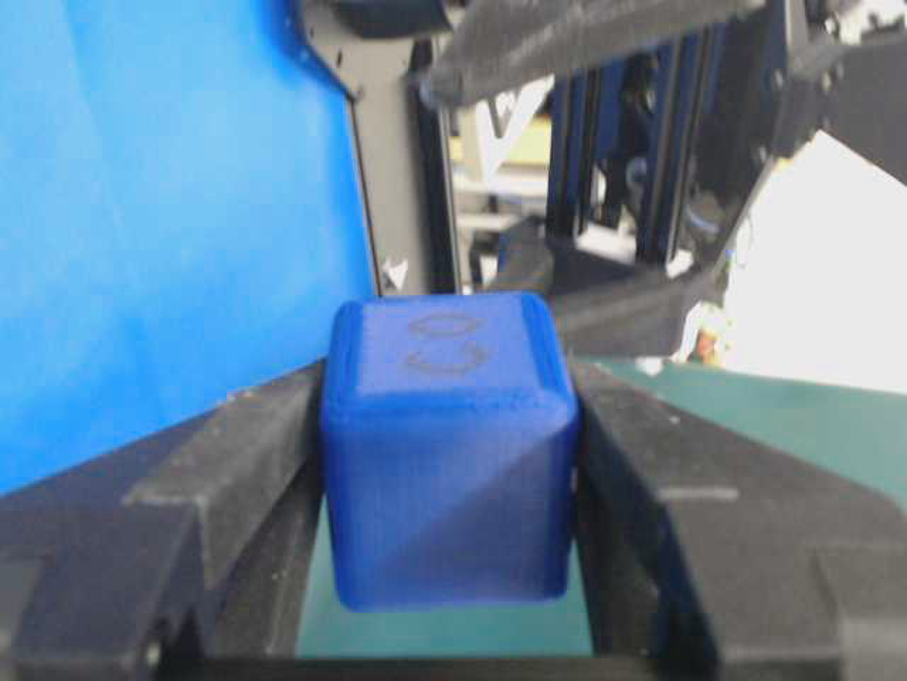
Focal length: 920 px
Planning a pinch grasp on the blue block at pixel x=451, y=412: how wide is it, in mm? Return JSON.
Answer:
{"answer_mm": 35}
